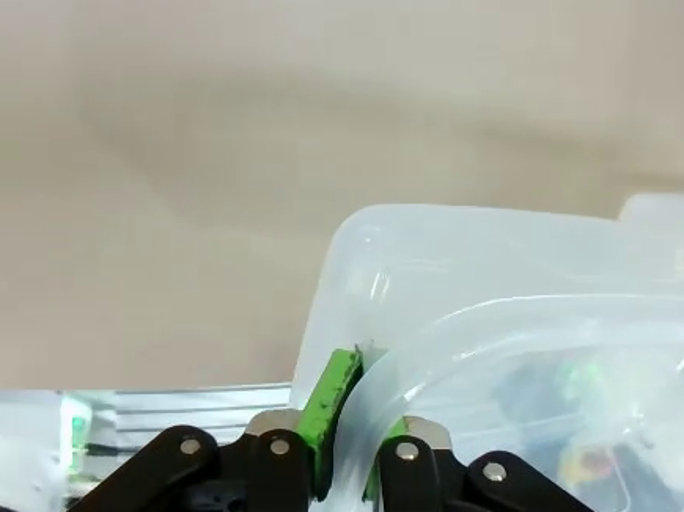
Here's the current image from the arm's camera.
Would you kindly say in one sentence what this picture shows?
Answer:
A black gripper with green pads is gripping the rim of a translucent plastic item beside a plain beige surface.
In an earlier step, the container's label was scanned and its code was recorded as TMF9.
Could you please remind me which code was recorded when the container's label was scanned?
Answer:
The recorded code was TMF9.
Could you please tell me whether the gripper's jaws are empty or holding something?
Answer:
Holding something
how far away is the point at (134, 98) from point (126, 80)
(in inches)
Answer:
0.4in
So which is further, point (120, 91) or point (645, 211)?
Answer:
point (645, 211)
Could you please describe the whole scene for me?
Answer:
A plain beige surface fills the upper part of the view, with a translucent whitish plastic item at the lower right. A black gripper with green pads reaches in from the bottom and pinches the plastic rim. Some blurry coloured shapes show through the plastic, and a pale ridged surface is visible at the lower left.
